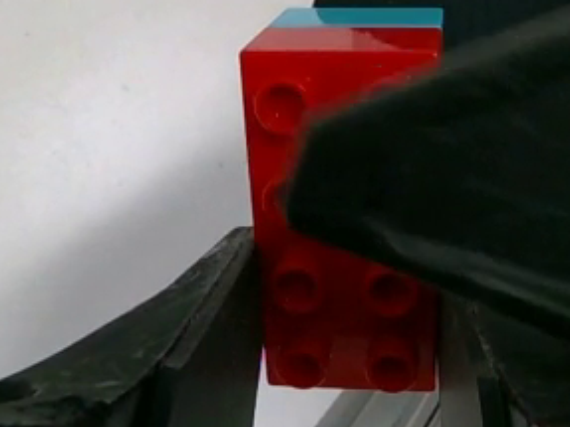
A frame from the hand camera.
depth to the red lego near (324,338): 14.2 cm
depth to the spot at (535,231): 7.8 cm
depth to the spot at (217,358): 11.0 cm
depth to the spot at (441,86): 7.4 cm
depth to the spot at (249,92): 12.8 cm
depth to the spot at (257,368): 14.3 cm
